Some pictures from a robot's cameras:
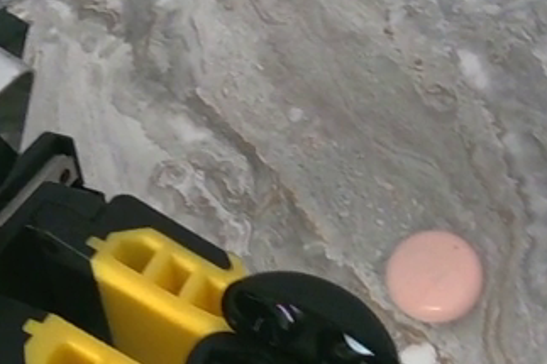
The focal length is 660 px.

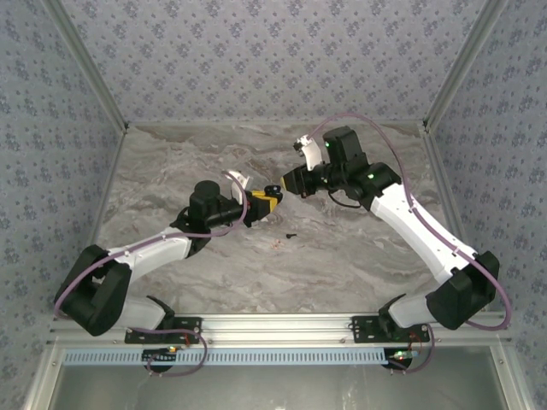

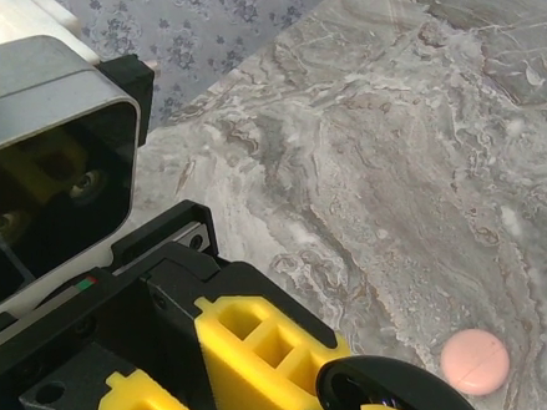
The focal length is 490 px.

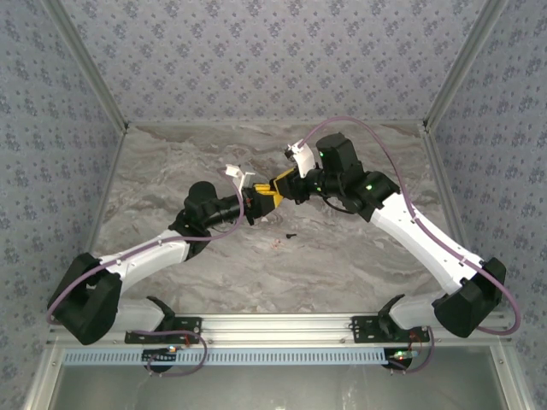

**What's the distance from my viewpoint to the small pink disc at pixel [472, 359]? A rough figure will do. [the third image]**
14 in

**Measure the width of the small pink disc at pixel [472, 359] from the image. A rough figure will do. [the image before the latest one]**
2 in

